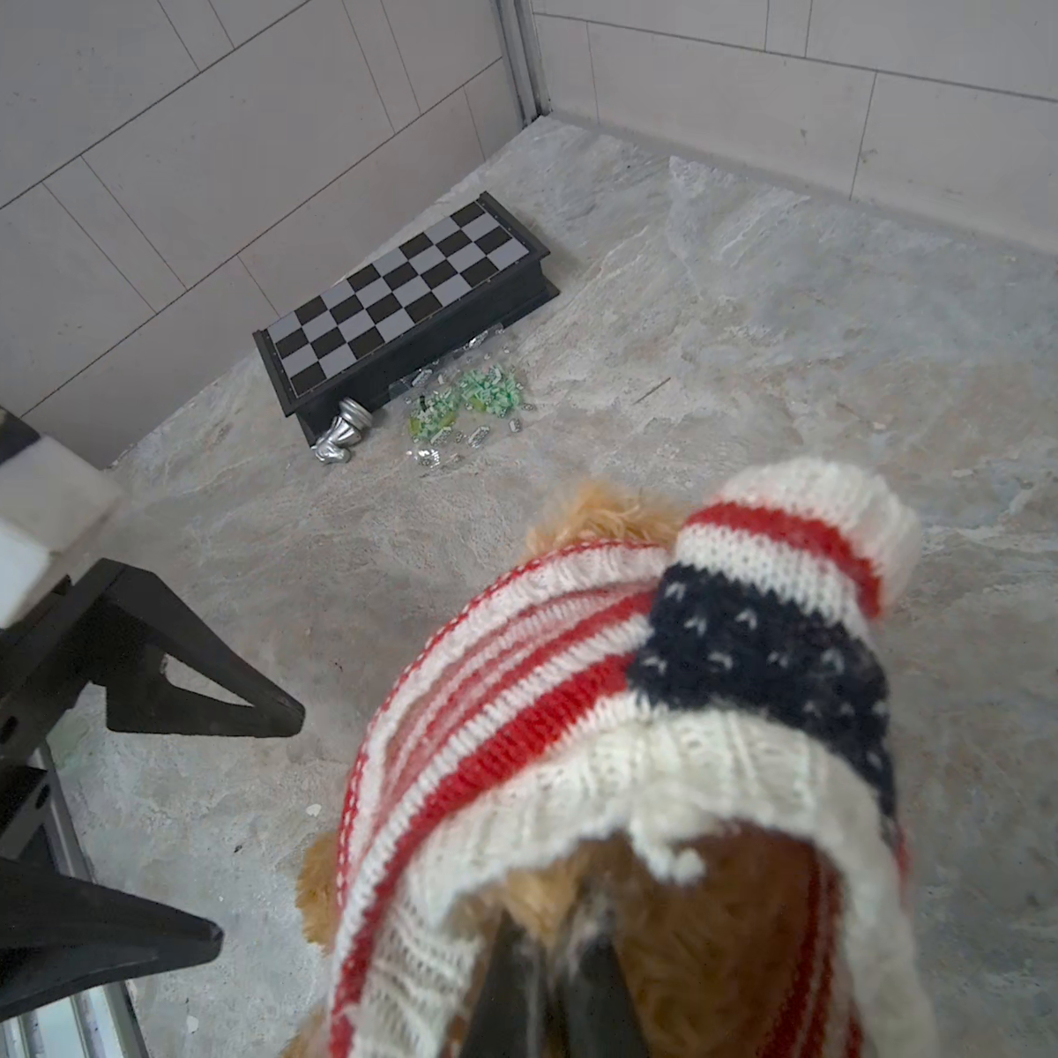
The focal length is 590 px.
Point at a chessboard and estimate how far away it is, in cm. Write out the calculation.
Position in the image: (459, 280)
Opposite edges: (277, 394), (532, 235)
Size in pixels = √((532 − 277)² + (394 − 235)²) = 301 px
Physical size ≈ 24.8 cm
Distance = focal length × physical size / size in pixels = 590 × 24.8 / 301 = 48.6 cm
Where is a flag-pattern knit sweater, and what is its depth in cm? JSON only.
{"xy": [648, 692], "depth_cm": 8.3}
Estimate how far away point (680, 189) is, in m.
0.546
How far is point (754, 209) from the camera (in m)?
0.509
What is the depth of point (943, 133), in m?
0.432
